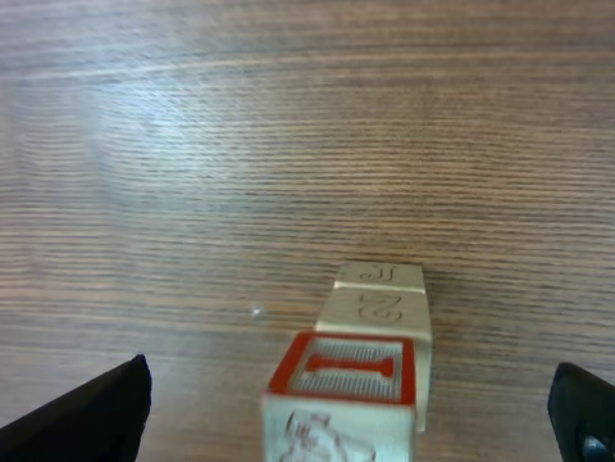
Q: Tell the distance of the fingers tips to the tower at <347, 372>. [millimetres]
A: 8 mm
